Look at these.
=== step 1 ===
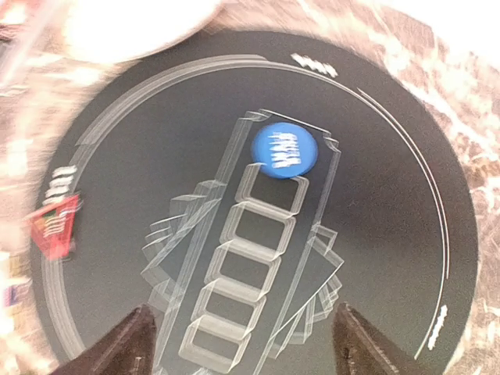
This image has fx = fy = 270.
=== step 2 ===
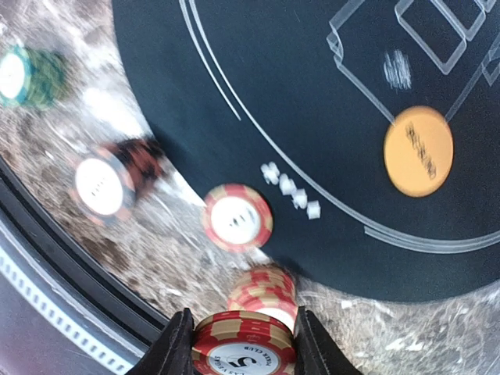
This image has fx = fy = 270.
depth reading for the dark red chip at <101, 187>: 117 mm
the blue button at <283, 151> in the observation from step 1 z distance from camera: 229 mm
